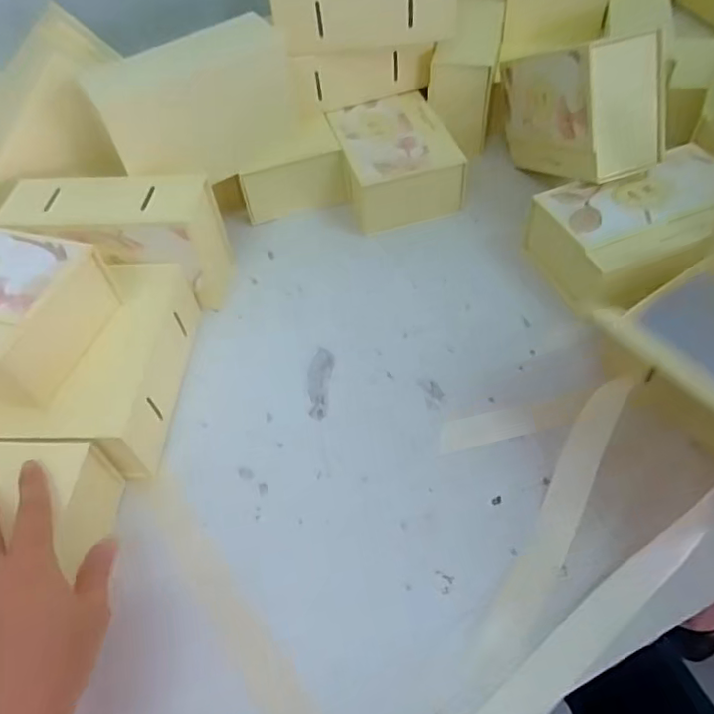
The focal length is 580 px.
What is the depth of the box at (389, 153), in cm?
57.9
